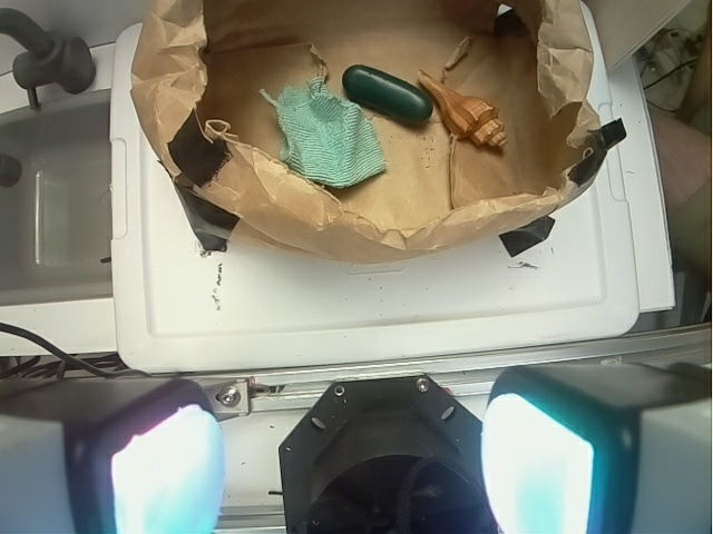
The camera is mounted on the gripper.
1. Compute the depth of point 658,329 in camera coordinates. Use centimetres. A rough figure will do.
28
2. Depth estimate for the sink, please. Use centimetres. A rough figure will do. (Use "absent" if it's out of view.)
37
3. Checking: how far is point 508,250 from the capsule at 387,94, in centimetres? A rough figure will do. (Use "absent" if it's out of view.)
15
4. Find the cloth. Give the pixel, then the depth in centimetres. (Use "absent" if it's out of view.)
332,137, 26 cm
5. From where this photo was taken, how far away is point 37,136, in centimetres? A rough figure will do.
34
